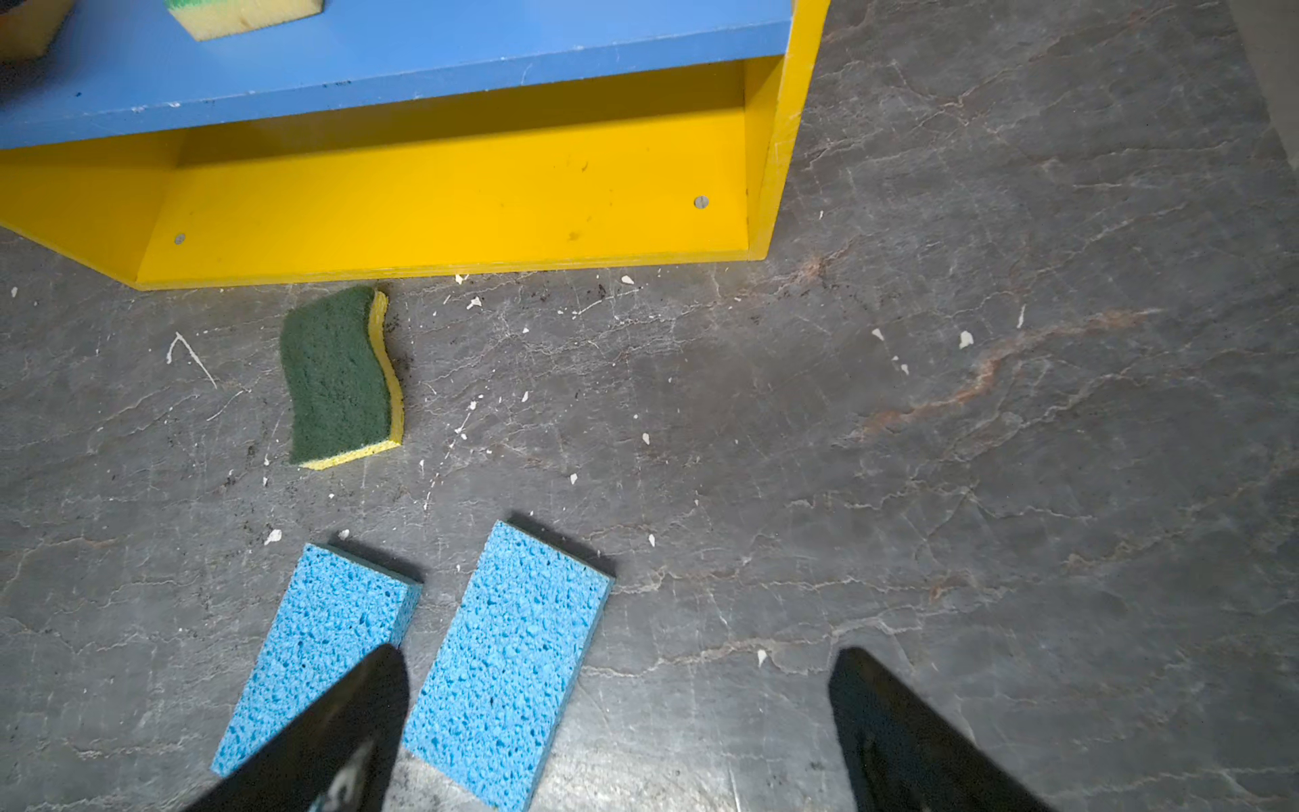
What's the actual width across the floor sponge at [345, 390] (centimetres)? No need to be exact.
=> 7 cm
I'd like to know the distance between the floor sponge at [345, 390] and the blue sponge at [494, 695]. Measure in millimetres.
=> 198 mm
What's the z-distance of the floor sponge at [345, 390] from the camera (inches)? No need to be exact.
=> 12 in
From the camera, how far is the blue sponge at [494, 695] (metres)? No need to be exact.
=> 0.24 m
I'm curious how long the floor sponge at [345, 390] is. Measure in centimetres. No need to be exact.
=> 11 cm
